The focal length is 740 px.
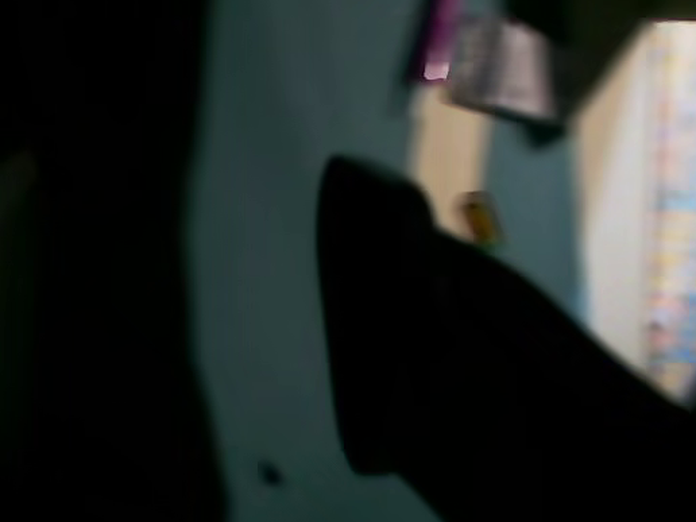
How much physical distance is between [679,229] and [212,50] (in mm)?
668

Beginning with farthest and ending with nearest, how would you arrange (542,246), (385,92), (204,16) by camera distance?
(542,246)
(385,92)
(204,16)

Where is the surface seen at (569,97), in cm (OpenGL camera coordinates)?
(14.0, 10.8, -53.3)

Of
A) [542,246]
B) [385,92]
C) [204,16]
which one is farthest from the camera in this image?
[542,246]

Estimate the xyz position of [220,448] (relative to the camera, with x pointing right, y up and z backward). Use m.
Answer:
(-0.061, -0.089, -0.348)

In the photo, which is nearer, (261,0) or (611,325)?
(261,0)

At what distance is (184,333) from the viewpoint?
0.999 ft

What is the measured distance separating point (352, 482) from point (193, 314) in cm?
20.6

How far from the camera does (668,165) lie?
0.737 metres

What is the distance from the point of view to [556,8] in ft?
1.568

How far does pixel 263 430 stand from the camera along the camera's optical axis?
0.373 meters

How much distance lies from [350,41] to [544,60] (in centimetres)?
18.0

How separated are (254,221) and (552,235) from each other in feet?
1.072

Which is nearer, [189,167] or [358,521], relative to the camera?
[189,167]

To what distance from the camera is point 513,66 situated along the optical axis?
443mm

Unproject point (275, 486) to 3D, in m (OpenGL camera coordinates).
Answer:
(-0.040, -0.120, -0.398)

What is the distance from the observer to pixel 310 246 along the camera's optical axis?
1.169 feet

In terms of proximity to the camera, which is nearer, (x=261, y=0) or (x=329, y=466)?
(x=261, y=0)

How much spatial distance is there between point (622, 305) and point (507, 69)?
1.299 ft

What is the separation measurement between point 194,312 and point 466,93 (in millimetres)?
201

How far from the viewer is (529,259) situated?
572 millimetres

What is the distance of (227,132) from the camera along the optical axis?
0.947 ft

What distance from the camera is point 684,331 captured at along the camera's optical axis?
961mm
